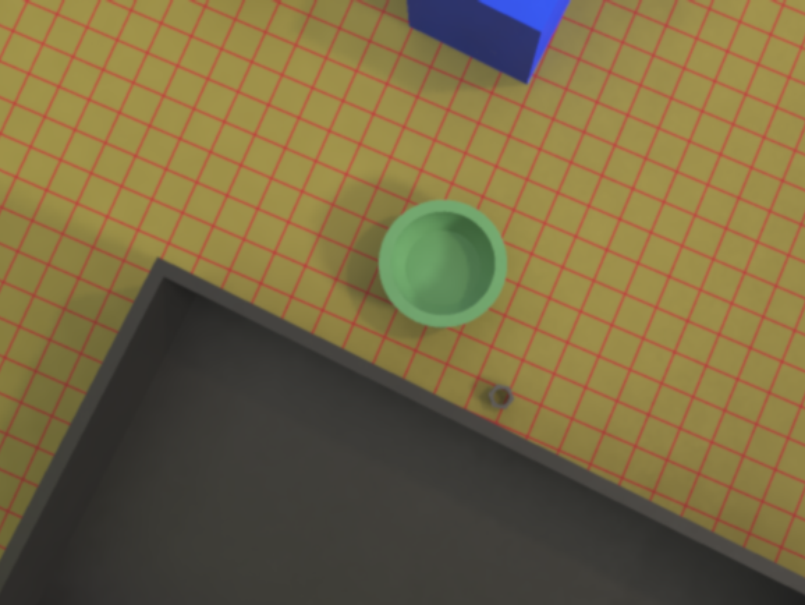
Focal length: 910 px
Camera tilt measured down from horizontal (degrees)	84
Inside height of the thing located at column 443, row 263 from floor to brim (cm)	1.3
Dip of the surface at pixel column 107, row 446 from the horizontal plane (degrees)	90
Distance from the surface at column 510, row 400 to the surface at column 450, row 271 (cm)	6.1
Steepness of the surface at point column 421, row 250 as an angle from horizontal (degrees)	1
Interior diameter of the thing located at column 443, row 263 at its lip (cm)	4.3
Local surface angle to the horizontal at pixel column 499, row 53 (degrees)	90
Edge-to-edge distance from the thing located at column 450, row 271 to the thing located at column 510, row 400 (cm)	3.0
